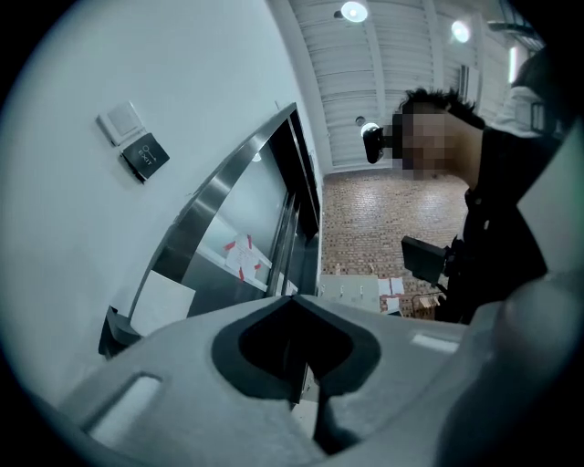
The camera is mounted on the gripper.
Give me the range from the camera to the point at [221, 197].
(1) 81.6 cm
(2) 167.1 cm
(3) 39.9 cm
3
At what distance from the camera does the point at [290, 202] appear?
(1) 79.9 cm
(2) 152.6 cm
2
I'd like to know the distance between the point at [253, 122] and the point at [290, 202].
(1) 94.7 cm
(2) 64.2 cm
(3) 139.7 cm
1
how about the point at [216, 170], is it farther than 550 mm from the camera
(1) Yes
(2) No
2
